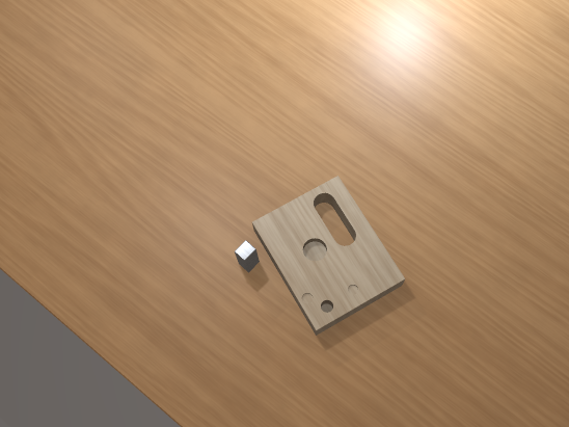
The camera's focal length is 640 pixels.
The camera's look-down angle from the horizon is 69°.
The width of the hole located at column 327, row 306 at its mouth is 1.8 centimetres.
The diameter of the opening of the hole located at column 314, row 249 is 3.5 centimetres.
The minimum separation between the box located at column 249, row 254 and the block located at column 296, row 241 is 1.7 centimetres.
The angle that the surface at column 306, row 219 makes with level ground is 0°.
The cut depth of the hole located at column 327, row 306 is 2.4 centimetres.
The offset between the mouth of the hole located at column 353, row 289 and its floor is 0.3 centimetres.
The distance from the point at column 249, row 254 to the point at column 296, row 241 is 7.5 centimetres.
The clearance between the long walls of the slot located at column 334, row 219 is 3.3 centimetres.
